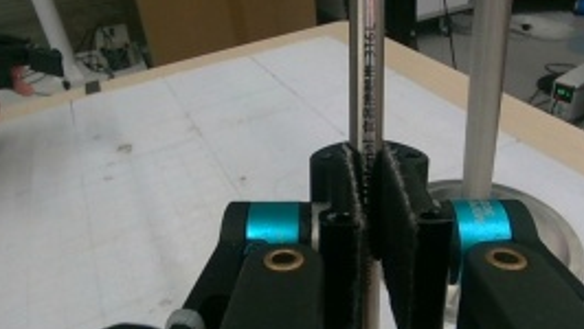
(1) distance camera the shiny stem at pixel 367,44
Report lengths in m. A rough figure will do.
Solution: 0.1 m
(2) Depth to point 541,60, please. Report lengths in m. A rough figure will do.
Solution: 2.1 m
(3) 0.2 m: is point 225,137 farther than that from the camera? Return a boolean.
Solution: True
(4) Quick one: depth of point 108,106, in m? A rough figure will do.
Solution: 0.6 m
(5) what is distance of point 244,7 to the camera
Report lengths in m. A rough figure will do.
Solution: 2.0 m
